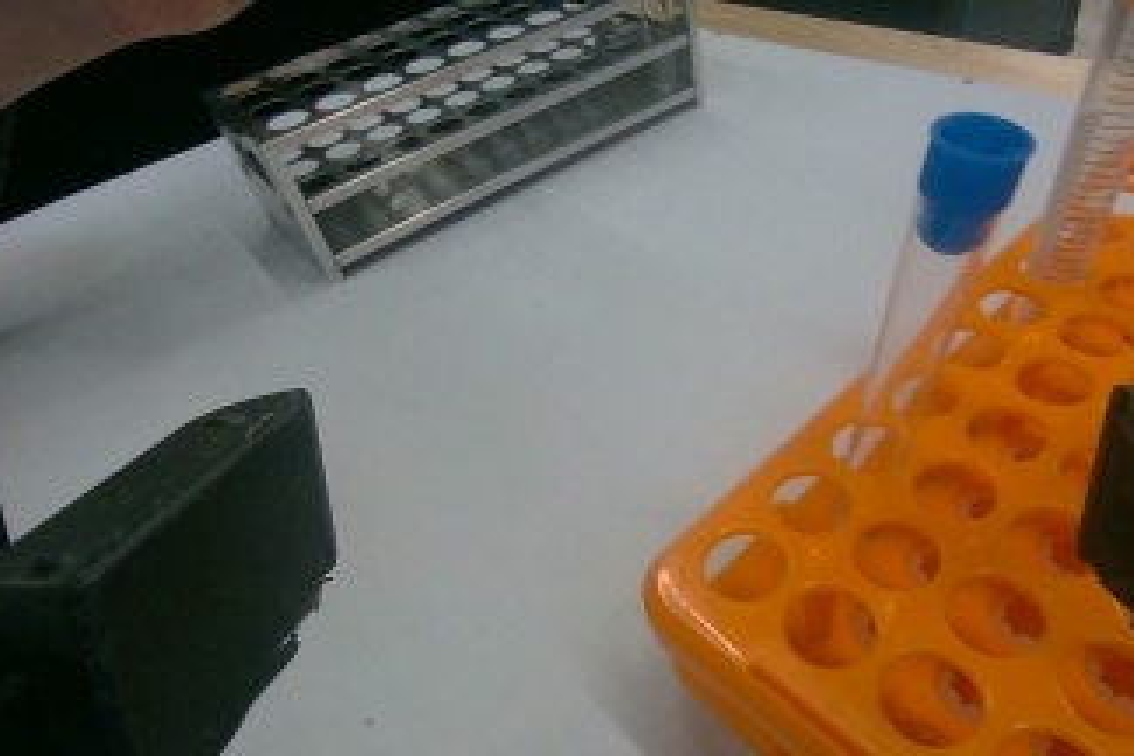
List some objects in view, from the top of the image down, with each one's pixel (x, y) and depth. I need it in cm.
metal test tube rack: [365, 145]; 36.8 cm
clear graduated centrifuge tube: [974, 162]; 11.9 cm

